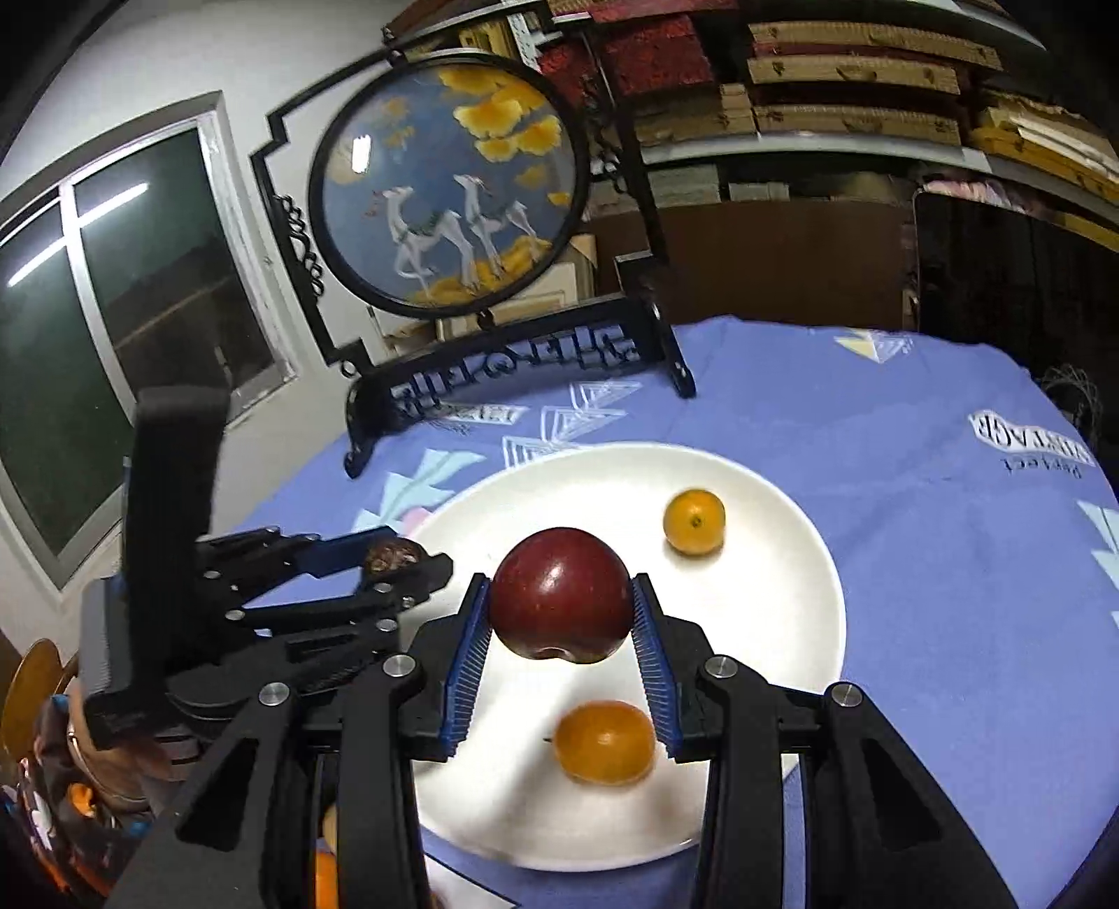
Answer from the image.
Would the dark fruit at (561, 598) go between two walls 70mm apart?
yep
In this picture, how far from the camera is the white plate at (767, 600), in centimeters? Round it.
19cm
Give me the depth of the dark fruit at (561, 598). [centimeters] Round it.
10cm
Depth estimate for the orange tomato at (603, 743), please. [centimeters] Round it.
13cm
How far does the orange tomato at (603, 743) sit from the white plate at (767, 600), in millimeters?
111mm
